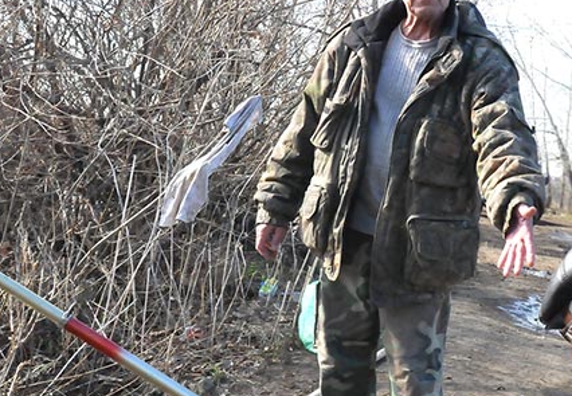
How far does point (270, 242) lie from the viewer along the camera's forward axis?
3660mm

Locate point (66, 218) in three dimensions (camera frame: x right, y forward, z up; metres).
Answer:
(-1.11, 5.31, -0.11)

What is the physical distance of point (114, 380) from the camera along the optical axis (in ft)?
16.1

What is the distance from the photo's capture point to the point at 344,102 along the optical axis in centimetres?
340

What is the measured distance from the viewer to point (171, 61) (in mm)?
5650

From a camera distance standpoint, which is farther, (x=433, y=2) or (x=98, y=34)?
(x=98, y=34)

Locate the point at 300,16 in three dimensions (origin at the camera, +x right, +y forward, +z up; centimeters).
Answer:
(9, 604, 106)

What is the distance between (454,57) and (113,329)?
2.40m

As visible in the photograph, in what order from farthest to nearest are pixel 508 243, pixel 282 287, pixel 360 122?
pixel 282 287 → pixel 360 122 → pixel 508 243

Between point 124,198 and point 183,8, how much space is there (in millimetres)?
1096

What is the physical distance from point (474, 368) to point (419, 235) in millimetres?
2449

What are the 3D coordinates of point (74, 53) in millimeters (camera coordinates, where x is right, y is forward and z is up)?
(-1135, 5703, 778)

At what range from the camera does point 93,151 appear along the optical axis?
5.51 metres

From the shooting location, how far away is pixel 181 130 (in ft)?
17.9

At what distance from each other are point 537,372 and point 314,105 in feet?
8.74

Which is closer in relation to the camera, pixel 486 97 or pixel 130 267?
pixel 486 97

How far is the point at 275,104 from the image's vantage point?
599cm

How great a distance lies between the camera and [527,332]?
6551mm

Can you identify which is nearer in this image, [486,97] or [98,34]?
[486,97]

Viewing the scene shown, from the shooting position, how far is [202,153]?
5.36 m

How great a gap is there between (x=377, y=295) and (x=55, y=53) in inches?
116

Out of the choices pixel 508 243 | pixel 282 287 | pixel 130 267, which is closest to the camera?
pixel 508 243

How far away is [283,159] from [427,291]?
29.4 inches
